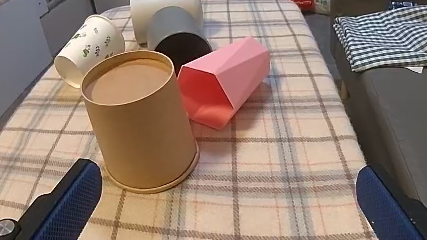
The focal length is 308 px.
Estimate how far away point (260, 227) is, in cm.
20.1
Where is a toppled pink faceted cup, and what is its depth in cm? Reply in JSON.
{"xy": [223, 83], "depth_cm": 26.4}
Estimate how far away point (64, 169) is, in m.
0.250
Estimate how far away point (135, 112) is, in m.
0.196
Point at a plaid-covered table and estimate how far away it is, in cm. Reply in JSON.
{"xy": [230, 228], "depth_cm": 20.1}
